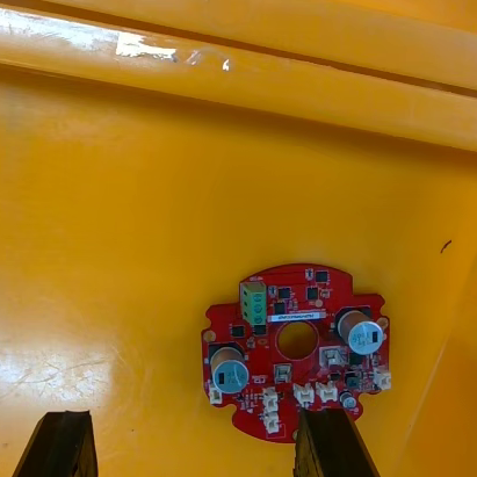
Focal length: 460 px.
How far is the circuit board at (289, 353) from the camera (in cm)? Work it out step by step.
Actual size ≈ 9.2 cm
Opposite edges: (202, 355), (388, 351)
Size in pixels = √((388 - 202)² + (355 - 351)²) = 186 px
Distance from the camera = focal length · actual size / size in pixels = 460 · 9.2 / 186 = 22.8 cm
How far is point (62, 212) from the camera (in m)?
0.200
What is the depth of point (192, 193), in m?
0.201
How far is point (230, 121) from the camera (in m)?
0.193
